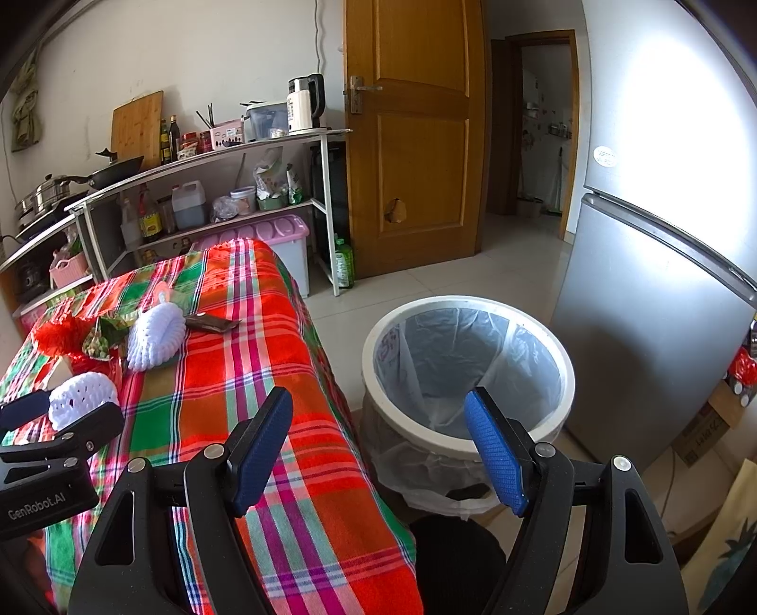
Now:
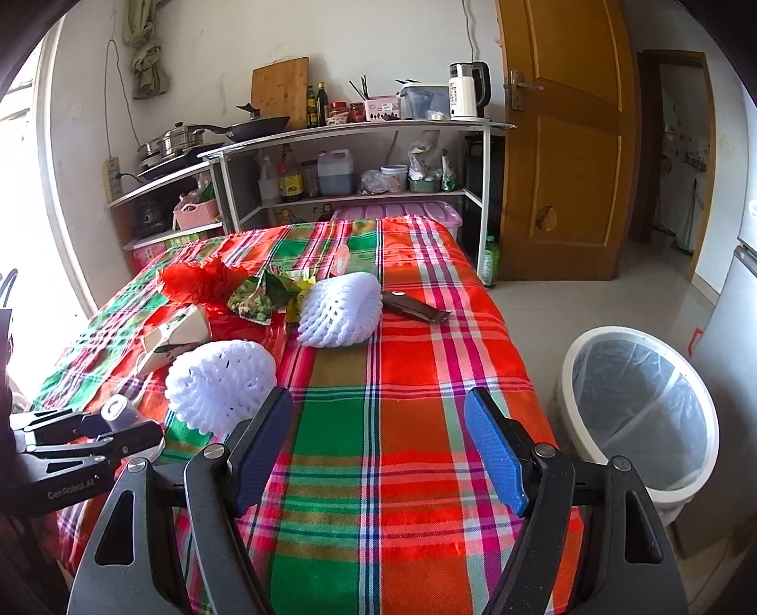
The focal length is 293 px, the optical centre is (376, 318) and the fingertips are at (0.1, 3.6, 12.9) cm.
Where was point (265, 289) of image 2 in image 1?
[100, 332]
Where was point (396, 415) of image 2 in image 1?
[192, 410]
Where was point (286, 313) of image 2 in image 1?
[118, 348]
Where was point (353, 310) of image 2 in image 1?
[155, 335]
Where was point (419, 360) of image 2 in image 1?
[213, 365]
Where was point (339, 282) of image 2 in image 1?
[147, 314]
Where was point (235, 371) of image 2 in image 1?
[90, 395]
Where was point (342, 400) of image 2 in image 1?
[158, 407]
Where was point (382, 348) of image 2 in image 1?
[187, 362]
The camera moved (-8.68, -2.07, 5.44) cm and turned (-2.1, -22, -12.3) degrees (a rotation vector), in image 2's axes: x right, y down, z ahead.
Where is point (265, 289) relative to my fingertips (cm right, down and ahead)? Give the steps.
Same point in image 1: (100, 332)
Lens distortion: too large to triangulate
Estimated depth ≈ 21.9 cm
Right of the camera ≈ -8.8 cm
Down from the camera ≈ -2.3 cm
Offset = (right, down, depth) - fingertips = (-8.8, -2.3, 21.9) - (0.1, 3.6, 12.9) = (-8.9, -5.9, 9.0) cm
Between the fingers? no
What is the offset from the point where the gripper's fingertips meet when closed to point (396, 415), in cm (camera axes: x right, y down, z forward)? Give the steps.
Same point in image 1: (192, 410)
Lens distortion: too large to triangulate
Estimated depth ≈ 17.7 cm
Right of the camera ≈ 1.3 cm
Down from the camera ≈ 6.1 cm
Offset = (right, down, depth) - fingertips = (1.3, 6.1, 17.7) - (0.1, 3.6, 12.9) = (1.2, 2.5, 4.8) cm
Between the fingers? no
